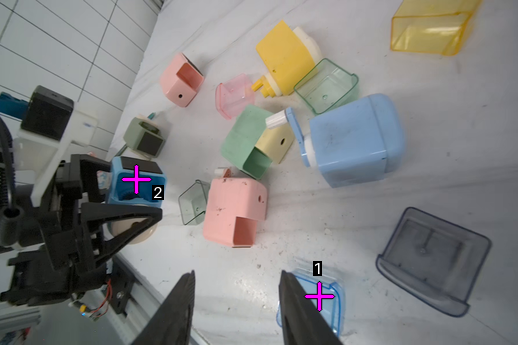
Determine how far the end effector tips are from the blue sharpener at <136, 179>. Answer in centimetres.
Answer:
18.6cm.
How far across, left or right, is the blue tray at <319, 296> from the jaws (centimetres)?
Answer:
Right: 8.7cm.
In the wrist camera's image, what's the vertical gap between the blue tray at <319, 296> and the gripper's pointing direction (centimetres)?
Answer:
Down: 11.5cm.
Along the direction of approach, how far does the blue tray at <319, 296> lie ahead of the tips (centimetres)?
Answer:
6.8cm.
